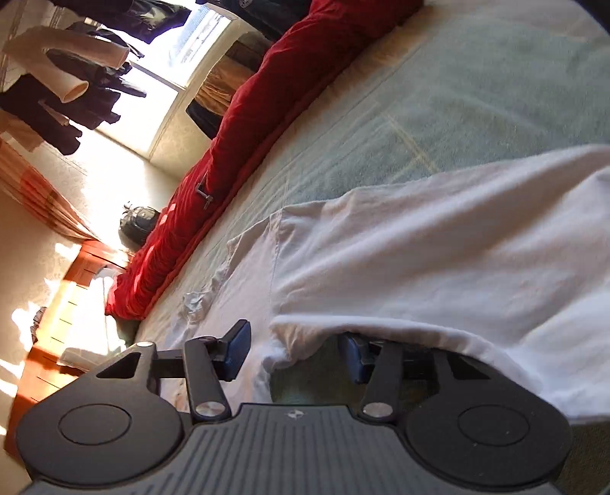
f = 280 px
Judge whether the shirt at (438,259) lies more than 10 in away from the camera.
no
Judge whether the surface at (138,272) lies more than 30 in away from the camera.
yes
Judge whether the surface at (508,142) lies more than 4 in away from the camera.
yes
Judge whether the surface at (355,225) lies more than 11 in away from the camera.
no
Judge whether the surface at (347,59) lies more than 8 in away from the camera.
yes
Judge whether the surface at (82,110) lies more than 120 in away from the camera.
no
